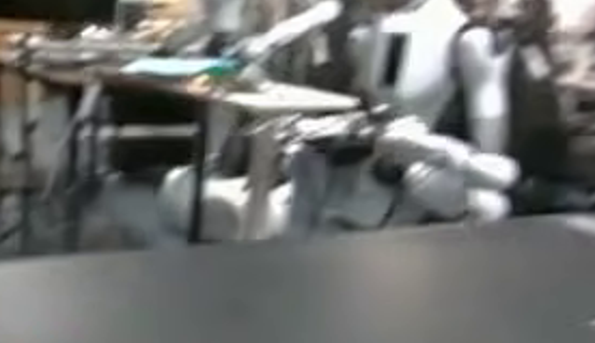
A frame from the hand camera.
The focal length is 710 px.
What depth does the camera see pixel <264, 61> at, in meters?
About 2.81 m.
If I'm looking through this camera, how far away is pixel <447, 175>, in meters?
About 2.05 m.
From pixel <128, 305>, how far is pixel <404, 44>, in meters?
About 1.72 m.
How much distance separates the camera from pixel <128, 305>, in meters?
About 0.54 m.
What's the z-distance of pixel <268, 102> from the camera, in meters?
About 1.76 m.
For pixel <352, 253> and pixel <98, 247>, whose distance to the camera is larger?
Pixel <98, 247>.
